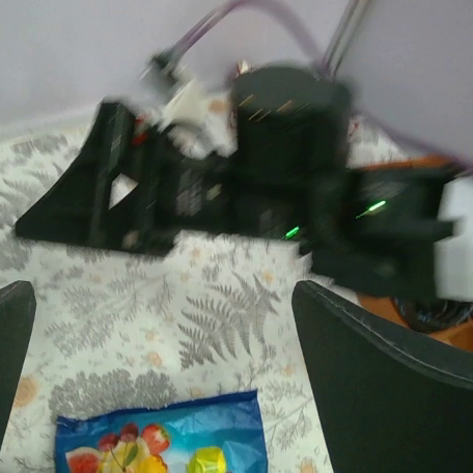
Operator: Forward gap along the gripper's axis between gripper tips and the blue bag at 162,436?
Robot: ~4 cm
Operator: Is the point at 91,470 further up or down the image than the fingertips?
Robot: down
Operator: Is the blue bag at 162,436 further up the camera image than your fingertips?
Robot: no
